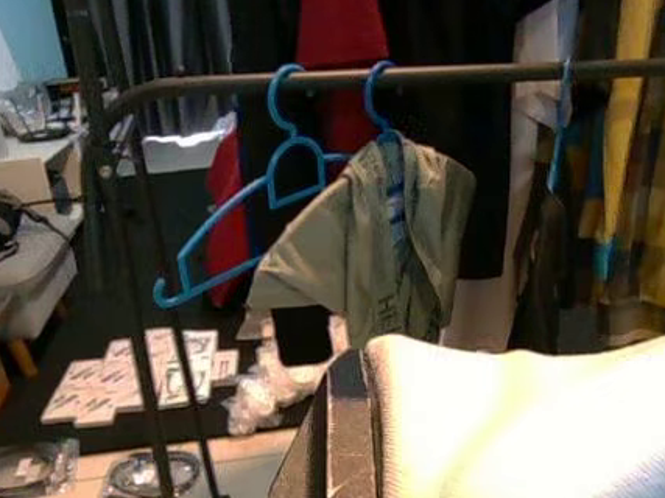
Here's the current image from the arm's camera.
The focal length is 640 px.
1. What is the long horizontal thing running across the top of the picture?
A metal clothes rail
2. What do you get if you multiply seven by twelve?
84
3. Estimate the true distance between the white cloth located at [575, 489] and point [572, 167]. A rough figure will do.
28 inches
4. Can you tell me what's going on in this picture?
A robot or hand-held gripper's camera looks at a clothes rack in a cluttered room, with white fabric close to the lens.
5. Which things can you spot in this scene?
Hangers, hanging clothes, a metal rack, white fabric, flat white packages on the floor and some clear plastic bags.
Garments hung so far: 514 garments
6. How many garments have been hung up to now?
514 garments
